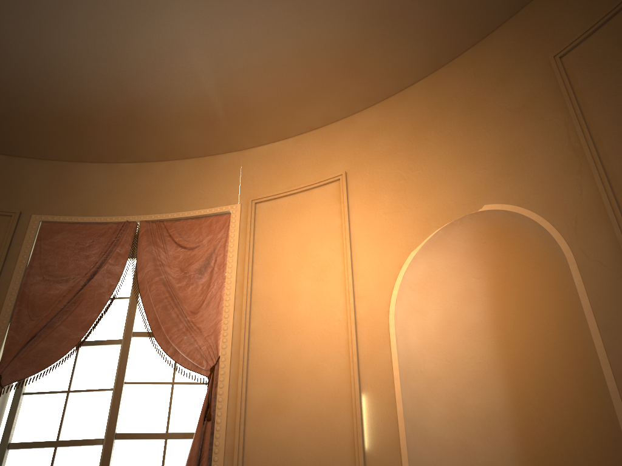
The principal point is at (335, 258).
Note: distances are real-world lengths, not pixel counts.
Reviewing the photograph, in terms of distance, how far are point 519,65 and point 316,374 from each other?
1991mm

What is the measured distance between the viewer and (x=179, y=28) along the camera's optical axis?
3061 mm

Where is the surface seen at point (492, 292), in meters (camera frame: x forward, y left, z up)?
(2.96, -0.86, -0.19)

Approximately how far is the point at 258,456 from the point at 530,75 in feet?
7.97

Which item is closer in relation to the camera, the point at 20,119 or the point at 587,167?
the point at 587,167

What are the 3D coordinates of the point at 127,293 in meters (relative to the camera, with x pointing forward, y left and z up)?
(3.64, 1.41, -0.24)

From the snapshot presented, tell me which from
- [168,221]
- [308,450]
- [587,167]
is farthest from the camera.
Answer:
[168,221]

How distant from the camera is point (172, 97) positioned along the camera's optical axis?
11.4 ft

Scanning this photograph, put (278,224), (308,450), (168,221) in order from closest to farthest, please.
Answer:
(308,450) < (278,224) < (168,221)

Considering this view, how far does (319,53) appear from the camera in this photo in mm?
3244

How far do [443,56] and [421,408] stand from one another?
2090 mm

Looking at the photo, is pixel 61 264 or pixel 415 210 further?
pixel 61 264

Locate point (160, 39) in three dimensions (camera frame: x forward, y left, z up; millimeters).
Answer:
(3120, 1015, 1265)

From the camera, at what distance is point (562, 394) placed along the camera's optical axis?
255cm

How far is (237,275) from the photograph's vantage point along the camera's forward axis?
3.36 metres

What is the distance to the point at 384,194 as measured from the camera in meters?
3.20

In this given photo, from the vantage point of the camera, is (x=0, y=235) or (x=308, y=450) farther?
(x=0, y=235)

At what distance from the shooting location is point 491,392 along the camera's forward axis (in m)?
2.76

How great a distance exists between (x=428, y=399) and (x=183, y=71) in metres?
2.41

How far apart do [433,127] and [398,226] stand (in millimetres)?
660

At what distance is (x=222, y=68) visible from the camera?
10.9ft

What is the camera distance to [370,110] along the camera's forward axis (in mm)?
3602

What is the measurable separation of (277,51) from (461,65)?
111 centimetres
